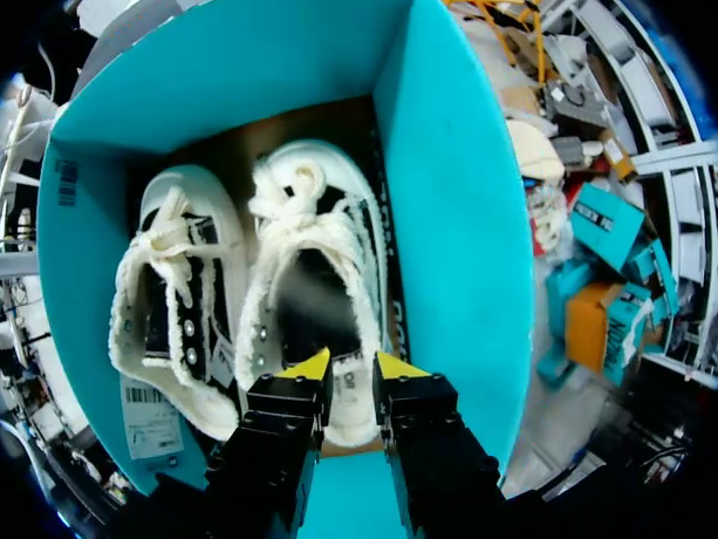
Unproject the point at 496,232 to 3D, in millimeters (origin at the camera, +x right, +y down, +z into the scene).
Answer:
(57, -15, 91)

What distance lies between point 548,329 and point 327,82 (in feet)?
4.992

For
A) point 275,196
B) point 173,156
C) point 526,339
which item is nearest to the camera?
point 526,339

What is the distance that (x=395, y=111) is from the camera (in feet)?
0.485

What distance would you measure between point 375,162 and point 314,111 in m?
0.080

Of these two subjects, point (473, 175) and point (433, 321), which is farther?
point (433, 321)

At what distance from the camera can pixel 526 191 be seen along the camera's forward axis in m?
0.885

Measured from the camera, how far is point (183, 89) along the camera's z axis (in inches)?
4.33

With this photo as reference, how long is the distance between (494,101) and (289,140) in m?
0.187

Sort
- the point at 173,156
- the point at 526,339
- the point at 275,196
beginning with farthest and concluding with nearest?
the point at 173,156 → the point at 275,196 → the point at 526,339

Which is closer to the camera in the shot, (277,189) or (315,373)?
(315,373)

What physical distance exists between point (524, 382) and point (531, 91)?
1.664m

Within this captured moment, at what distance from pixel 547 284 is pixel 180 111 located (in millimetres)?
1441

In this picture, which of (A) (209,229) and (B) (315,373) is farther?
(A) (209,229)

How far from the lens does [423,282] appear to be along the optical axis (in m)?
0.166

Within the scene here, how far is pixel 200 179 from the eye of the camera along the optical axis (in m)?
0.168

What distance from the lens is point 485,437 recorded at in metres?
0.110

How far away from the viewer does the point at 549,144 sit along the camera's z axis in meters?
0.781

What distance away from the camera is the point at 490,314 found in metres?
0.104

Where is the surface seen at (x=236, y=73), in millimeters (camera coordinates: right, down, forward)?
(-87, -140, 119)

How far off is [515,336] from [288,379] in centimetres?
9.4

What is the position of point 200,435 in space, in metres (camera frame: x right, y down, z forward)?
(-0.189, 0.202, 0.204)

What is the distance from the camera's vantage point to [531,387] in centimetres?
110.1
